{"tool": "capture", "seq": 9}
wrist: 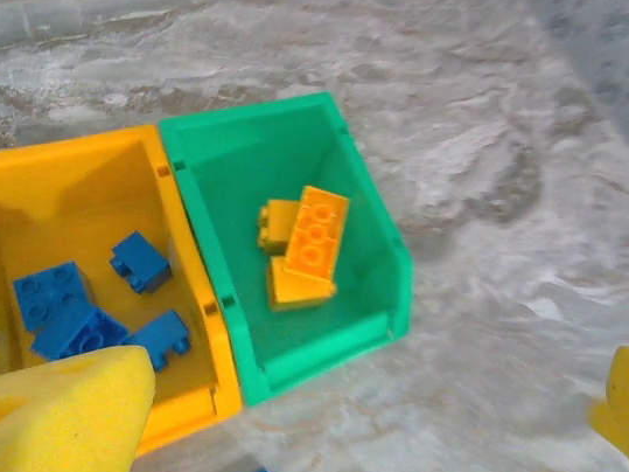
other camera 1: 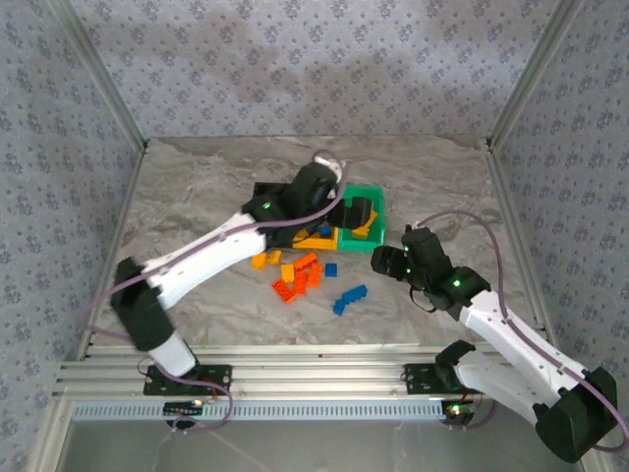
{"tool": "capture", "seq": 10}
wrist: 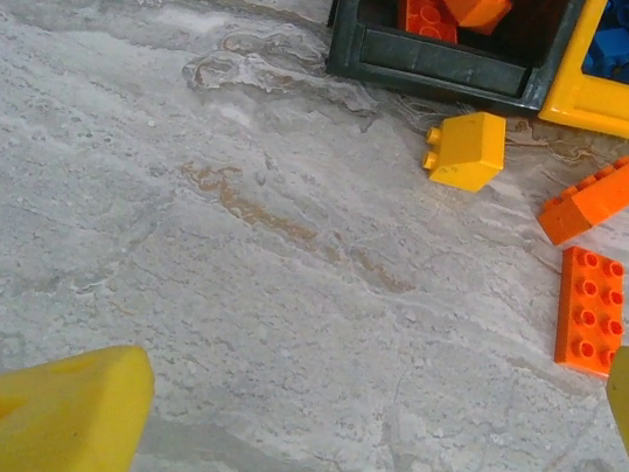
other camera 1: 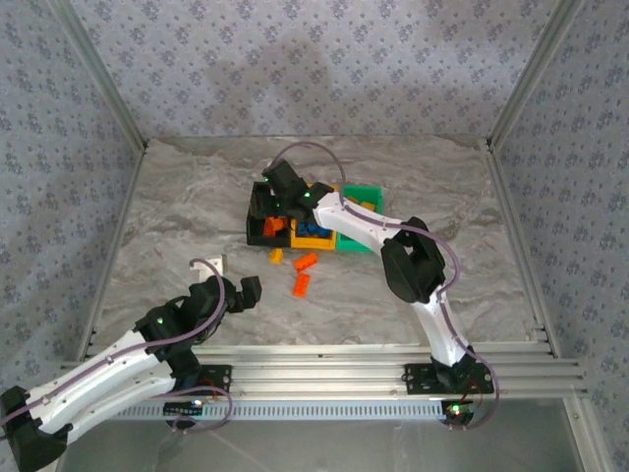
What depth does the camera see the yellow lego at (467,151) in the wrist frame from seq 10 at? roughly 233 mm
